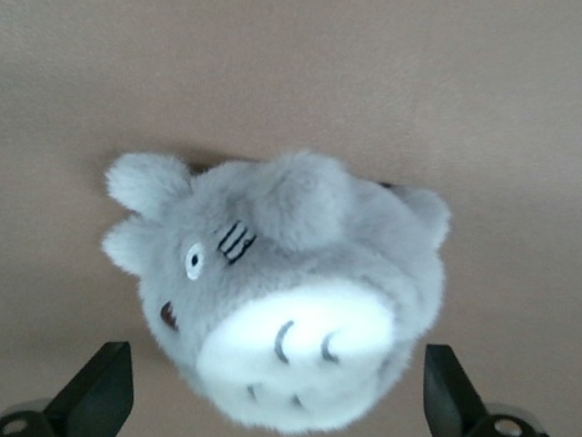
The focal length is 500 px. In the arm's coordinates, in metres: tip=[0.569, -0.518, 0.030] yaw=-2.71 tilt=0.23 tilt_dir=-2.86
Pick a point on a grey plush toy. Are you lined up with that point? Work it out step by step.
Grey plush toy: pixel (280, 288)
Where the gripper would land: (278, 372)
Gap right in the image ~ -0.005 m
Gap up in the image ~ 0.043 m
Image right, in the arm's axes = (cos(yaw), sin(yaw)) = (cos(-2.71), sin(-2.71)) = (-0.908, -0.418)
Image up, in the arm's axes = (-sin(yaw), cos(yaw)) = (0.418, -0.908)
Move = gap right * image right + gap up * image up = -0.005 * (-0.908, -0.418) + 0.043 * (0.418, -0.908) = (0.023, -0.037) m
Target = tip + move = (0.569, -0.518) + (0.023, -0.037) = (0.592, -0.555) m
Distance to move = sqrt(0.023**2 + (-0.037)**2) = 0.044 m
Lined up (within 0.02 m)? 0.044 >= 0.02, so no
